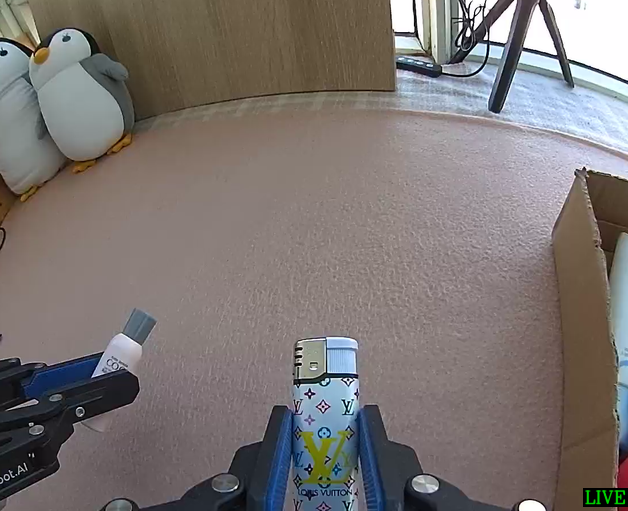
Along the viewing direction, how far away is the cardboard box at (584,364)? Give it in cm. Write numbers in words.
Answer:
Thirteen centimetres.
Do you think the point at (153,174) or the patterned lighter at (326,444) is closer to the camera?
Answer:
The patterned lighter at (326,444).
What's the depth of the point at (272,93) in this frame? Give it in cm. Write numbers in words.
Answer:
Forty-one centimetres.
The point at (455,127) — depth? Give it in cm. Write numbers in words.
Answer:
Thirty-one centimetres.
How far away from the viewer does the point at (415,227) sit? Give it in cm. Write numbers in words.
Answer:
Twenty-four centimetres.
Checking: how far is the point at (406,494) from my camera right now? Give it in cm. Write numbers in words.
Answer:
Seven centimetres.
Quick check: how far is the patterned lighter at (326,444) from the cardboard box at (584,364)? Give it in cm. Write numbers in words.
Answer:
Thirteen centimetres.
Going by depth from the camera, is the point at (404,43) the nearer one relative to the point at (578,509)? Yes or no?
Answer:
No.
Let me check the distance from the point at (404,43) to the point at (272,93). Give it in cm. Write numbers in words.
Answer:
Twenty centimetres.
